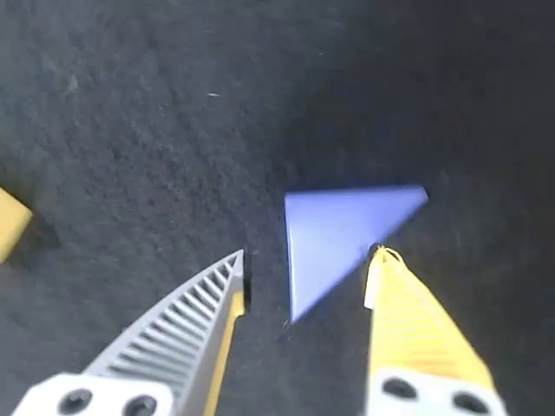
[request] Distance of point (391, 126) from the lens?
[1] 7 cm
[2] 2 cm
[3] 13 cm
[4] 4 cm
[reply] [3]
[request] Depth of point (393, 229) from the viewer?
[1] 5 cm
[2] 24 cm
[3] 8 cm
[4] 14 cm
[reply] [4]
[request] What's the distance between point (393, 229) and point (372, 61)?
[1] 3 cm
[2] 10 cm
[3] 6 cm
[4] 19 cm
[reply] [3]
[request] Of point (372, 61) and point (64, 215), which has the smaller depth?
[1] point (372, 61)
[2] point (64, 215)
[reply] [1]
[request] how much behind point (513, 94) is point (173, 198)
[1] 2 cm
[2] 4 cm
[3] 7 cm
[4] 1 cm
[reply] [1]
